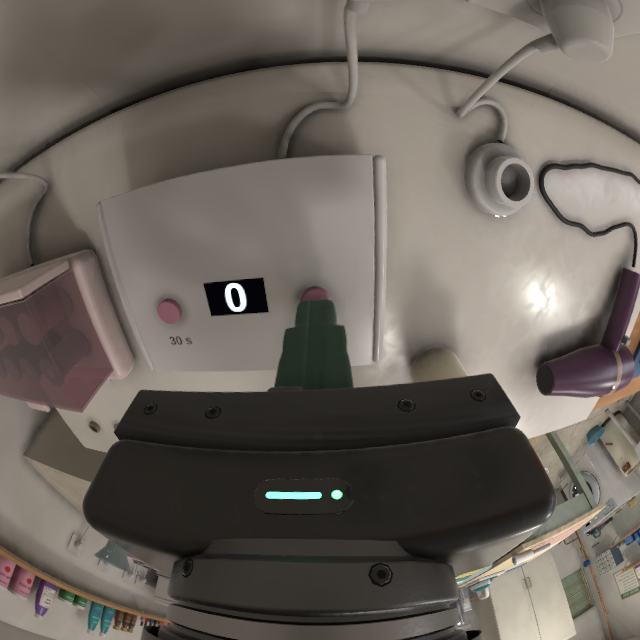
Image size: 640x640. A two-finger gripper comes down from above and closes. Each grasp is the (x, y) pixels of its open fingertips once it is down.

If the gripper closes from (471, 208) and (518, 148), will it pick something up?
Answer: Yes

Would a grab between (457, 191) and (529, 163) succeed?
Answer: Yes

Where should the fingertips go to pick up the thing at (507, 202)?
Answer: [[489, 227], [494, 132]]

